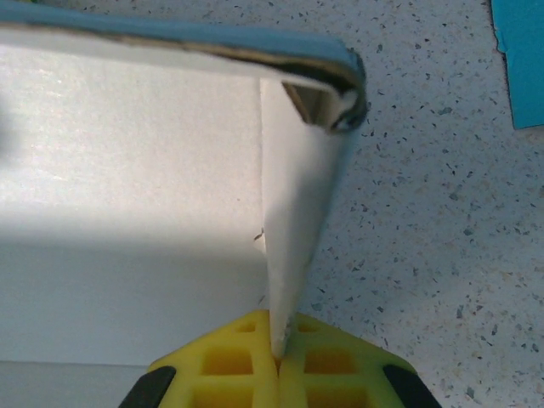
the spot at pixel (461, 294) distance to camera: 15 cm
farther one between the spot at pixel (80, 65) and the spot at pixel (507, 42): the spot at pixel (507, 42)
the spot at pixel (353, 337) z distance from camera: 7 cm
the spot at pixel (248, 277) → the spot at pixel (507, 42) length: 18 cm
the spot at pixel (461, 294)–the spot at pixel (192, 228) distance: 12 cm
